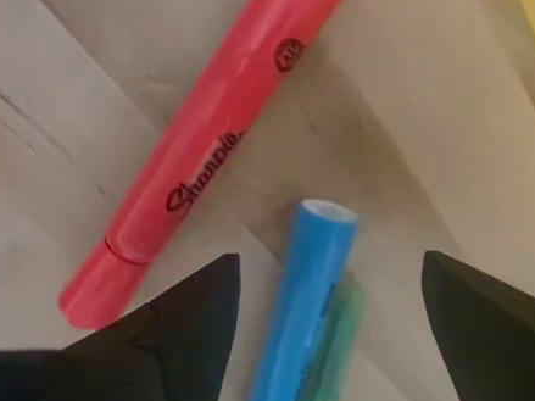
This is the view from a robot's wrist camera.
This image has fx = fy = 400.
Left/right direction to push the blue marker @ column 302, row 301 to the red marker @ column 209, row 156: left.
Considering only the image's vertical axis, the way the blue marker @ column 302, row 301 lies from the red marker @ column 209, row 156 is down.
